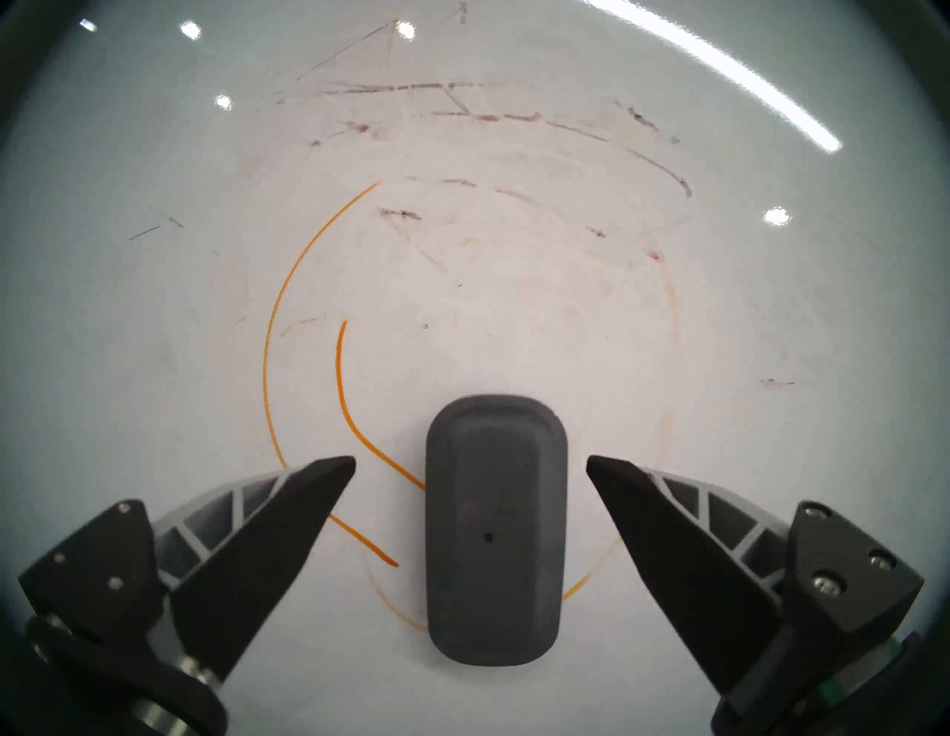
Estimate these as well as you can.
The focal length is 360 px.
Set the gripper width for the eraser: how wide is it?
~6.0 cm
